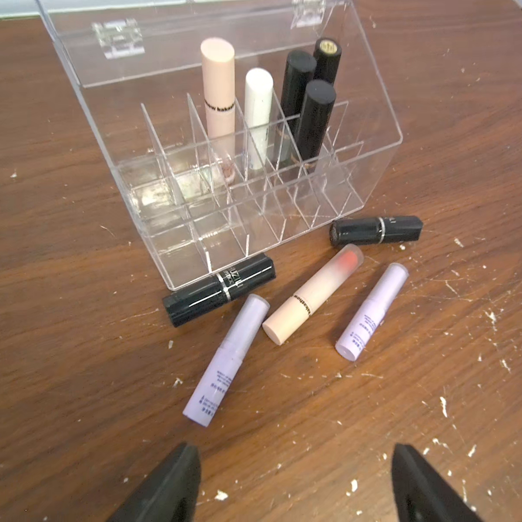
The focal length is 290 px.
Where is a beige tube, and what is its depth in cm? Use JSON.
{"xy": [316, 290], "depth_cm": 21.0}
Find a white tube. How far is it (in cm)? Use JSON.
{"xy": [220, 374], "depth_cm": 17.9}
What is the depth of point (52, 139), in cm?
24.3
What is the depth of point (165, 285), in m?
0.212
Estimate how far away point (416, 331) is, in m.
0.234
